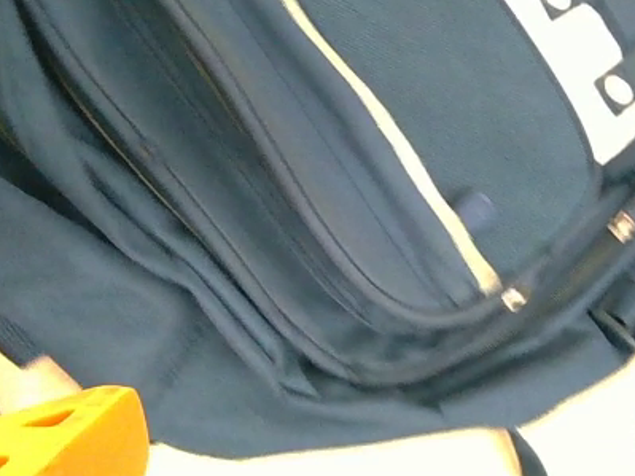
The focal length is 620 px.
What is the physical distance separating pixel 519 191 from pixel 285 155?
104mm

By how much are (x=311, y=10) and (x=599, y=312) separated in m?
0.182

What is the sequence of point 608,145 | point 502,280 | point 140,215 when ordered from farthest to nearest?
point 608,145
point 502,280
point 140,215

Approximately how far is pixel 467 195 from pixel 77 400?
0.179 metres

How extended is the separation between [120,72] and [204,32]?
0.031 meters

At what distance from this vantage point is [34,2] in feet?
0.652

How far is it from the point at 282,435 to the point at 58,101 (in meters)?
0.127

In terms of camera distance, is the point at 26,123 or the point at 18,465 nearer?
the point at 18,465

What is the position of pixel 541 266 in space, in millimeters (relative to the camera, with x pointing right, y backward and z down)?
(91, -247, 12)

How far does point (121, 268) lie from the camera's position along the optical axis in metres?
0.194

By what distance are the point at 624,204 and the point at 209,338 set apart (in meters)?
0.209

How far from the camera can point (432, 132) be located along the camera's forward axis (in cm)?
23.9

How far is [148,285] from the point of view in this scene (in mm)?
195

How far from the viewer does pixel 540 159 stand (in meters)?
0.264

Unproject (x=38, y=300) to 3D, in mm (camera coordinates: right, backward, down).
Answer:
(-83, -198, 18)

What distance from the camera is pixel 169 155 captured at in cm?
19.7

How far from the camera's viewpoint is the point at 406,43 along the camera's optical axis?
24.6 cm

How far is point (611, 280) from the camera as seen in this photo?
28.1cm

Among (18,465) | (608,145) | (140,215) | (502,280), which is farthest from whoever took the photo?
(608,145)

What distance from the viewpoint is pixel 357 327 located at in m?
0.210

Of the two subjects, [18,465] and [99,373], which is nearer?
[18,465]

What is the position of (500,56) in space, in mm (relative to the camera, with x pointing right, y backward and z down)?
(82, -267, -82)

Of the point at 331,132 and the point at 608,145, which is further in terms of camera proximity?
the point at 608,145
